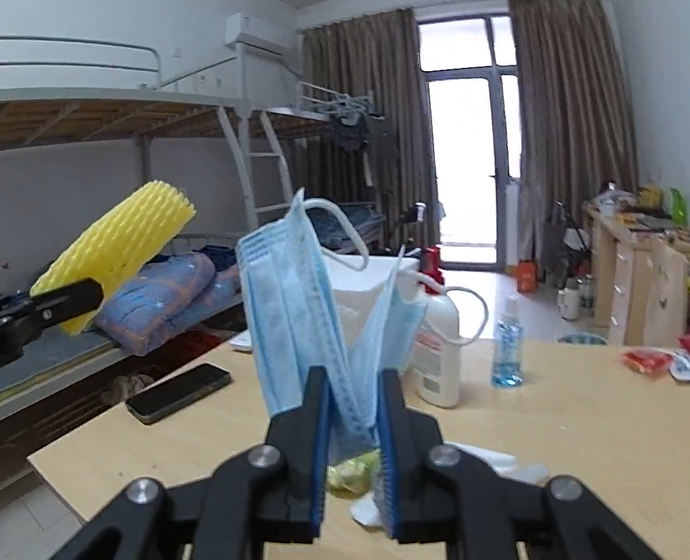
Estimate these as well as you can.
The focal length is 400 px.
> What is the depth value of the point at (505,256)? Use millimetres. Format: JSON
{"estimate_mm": 3711}
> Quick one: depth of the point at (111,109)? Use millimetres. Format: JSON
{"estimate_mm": 1518}
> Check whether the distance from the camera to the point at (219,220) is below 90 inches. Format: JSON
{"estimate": false}
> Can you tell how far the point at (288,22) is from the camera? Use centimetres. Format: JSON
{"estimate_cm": 376.9}
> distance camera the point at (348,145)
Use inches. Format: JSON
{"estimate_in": 119.5}
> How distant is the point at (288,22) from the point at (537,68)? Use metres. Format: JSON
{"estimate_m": 2.693}
